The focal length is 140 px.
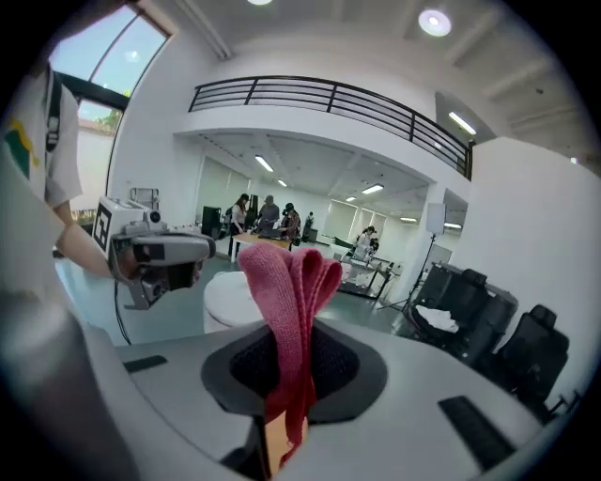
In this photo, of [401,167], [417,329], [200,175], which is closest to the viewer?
[417,329]

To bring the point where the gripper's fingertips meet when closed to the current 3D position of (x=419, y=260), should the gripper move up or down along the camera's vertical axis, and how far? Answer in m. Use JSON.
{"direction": "down", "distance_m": 0.160}

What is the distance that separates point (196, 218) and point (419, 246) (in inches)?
216.08

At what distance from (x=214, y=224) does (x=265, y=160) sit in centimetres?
248.8

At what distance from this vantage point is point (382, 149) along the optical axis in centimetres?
176.5

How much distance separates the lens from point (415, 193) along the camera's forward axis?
10.048ft

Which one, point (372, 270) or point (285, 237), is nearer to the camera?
point (372, 270)

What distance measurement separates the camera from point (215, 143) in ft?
10.436

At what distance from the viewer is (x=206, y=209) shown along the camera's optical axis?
3805 millimetres

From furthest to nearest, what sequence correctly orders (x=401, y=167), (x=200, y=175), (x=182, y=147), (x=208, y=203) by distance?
1. (x=208, y=203)
2. (x=200, y=175)
3. (x=182, y=147)
4. (x=401, y=167)

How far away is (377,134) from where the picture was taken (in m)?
1.701

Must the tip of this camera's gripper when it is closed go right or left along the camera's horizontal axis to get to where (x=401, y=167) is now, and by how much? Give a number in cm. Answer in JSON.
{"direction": "right", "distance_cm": 181.0}

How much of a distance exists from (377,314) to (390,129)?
3174 mm

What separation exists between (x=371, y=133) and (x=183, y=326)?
3440mm

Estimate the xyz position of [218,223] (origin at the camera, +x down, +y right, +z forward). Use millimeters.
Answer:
(-816, -2533, 4207)

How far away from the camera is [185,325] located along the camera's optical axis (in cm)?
105.1

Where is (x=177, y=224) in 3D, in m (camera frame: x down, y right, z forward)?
(-0.604, -3.079, 2.993)

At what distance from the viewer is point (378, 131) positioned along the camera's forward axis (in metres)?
1.679

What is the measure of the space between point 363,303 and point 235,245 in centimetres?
255.0

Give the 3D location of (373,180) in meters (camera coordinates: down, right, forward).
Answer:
(-1.871, 2.109, 3.444)

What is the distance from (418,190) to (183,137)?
5870 mm

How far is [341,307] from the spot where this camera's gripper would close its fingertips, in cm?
216.4

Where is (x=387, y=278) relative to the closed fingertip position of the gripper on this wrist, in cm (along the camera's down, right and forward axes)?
(48.3, 161.5, 215.2)

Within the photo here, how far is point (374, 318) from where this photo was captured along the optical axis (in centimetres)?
185.4

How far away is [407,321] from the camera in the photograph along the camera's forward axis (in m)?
1.813

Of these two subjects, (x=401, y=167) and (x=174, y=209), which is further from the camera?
(x=174, y=209)
